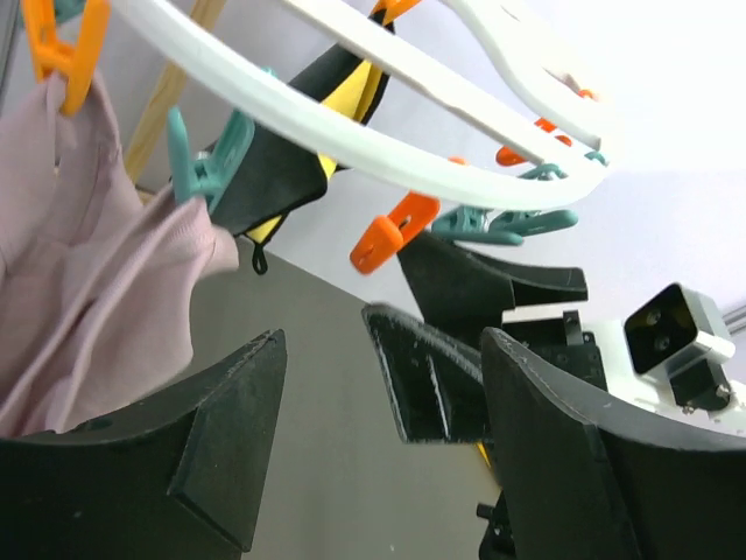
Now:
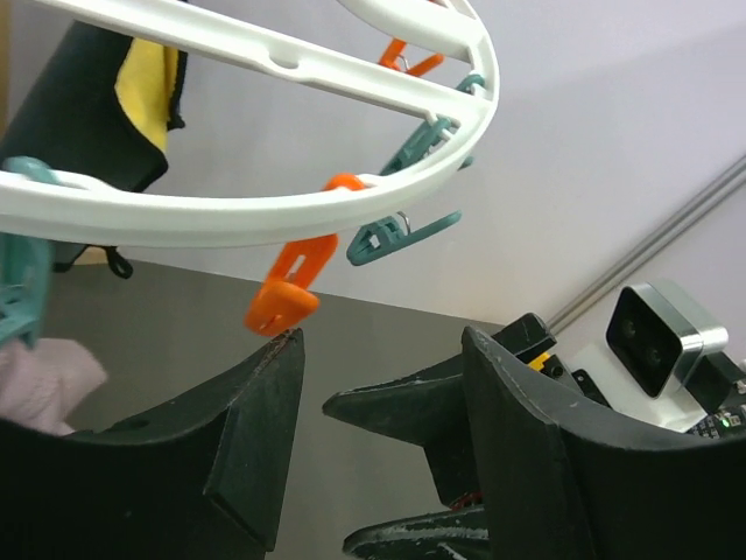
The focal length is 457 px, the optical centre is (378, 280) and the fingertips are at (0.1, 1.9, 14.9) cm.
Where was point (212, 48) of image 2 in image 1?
[406, 75]
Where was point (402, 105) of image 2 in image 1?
[523, 149]
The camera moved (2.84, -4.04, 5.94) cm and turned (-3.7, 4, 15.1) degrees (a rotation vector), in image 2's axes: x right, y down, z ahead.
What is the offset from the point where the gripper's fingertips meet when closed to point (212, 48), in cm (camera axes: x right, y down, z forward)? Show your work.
Match in image 1: (406, 75)
Lens distortion: small
With the camera's turn undone = (406, 75) rotated by (3.7, -4, -15.1) degrees = (315, 42)
Parallax in x = 315 - 212 = 103 px
Pixels from centre = 315 - 378 = -63 px
Depth = (focal length · move right - pixels from centre · move ahead) / parallax = (457 · 2.84 - (-63) · 5.94) / 103 = (1297.88 - (-374.22)) / 103 = 1672.1 / 103 = 16.2 cm
Right of the camera = (x - centre x) · depth / focal length = (212 - 378) · 16.2 / 457 = -5.9 cm
Down from the camera = (y - centre y) · depth / focal length = (48 - 280) · 16.2 / 457 = -8.2 cm
Offset = (right, down, depth) - fingertips = (-5.9, -8.2, 16.2) - (0.1, 1.9, 14.9) = (-6.0, -10.1, 1.3) cm
Would the fingertips close on that exact spot? no
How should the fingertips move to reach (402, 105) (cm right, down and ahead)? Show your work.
Match in image 1: (523, 149)
Lens distortion: small
With the camera's turn undone = (523, 149) rotated by (3.7, -4, -15.1) degrees = (449, 90)
Parallax in x = 449 - 402 = 47 px
Pixels from centre = 449 - 378 = 71 px
Depth = (focal length · move right - pixels from centre · move ahead) / parallax = (457 · 2.84 - 71 · 5.94) / 47 = (1297.88 - 421.74) / 47 = 876.14 / 47 = 18.6 cm
Right of the camera = (x - centre x) · depth / focal length = (402 - 378) · 18.6 / 457 = 1.0 cm
Down from the camera = (y - centre y) · depth / focal length = (105 - 280) · 18.6 / 457 = -7.1 cm
Offset = (right, down, depth) - fingertips = (1.0, -7.1, 18.6) - (0.1, 1.9, 14.9) = (0.9, -9.0, 3.7) cm
Would the fingertips close on that exact spot? no
